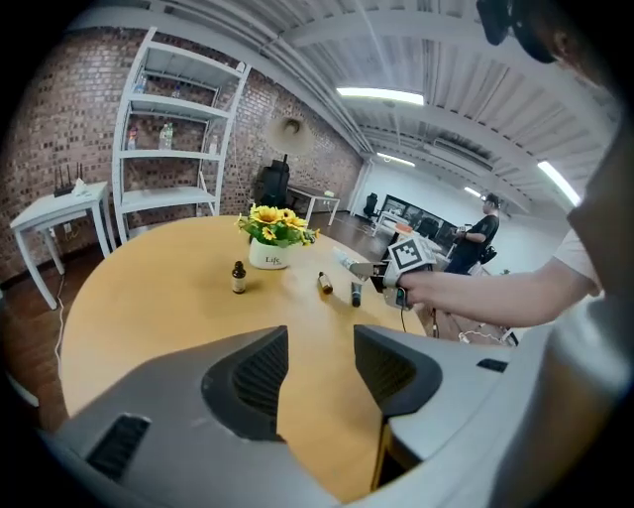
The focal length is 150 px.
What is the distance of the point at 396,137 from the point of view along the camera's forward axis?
10.454 feet

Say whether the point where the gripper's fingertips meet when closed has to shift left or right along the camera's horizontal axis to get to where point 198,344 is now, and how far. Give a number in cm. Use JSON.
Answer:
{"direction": "left", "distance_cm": 21.8}

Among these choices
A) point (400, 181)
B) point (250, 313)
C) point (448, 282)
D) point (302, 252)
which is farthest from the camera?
point (400, 181)

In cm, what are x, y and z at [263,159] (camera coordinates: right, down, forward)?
(-96.2, -149.9, 219.8)

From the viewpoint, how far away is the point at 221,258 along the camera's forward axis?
0.40 metres

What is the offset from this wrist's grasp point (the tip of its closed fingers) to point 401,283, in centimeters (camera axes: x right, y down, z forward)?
(16.6, 2.1, 18.4)

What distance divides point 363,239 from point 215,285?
361.1cm

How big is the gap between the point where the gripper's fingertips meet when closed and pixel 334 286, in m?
0.36

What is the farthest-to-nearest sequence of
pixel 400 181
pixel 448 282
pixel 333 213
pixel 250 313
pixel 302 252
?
pixel 400 181 > pixel 333 213 > pixel 302 252 > pixel 250 313 > pixel 448 282

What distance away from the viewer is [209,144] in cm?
141.0

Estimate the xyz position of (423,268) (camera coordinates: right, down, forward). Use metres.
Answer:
(0.222, 0.043, 0.284)

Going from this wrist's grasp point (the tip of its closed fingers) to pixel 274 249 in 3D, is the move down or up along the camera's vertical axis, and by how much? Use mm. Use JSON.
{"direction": "up", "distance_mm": 51}

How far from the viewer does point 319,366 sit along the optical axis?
23.3 centimetres

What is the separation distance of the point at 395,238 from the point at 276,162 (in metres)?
2.29

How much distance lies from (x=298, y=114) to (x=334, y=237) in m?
2.54

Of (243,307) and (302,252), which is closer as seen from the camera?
(243,307)

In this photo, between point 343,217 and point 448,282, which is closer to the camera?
point 448,282

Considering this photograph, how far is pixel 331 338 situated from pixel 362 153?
592.4 centimetres

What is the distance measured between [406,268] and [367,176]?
19.935 ft

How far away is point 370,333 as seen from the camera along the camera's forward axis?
0.260 ft

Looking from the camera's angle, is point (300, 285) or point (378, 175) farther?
point (378, 175)

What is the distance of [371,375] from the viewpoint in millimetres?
71

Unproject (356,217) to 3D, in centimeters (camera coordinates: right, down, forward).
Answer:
(136.0, -118.2, 555.6)

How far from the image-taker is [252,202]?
8.044 feet

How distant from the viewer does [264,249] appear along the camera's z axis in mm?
401

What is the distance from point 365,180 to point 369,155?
1.00 meters

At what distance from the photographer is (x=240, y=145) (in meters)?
1.76
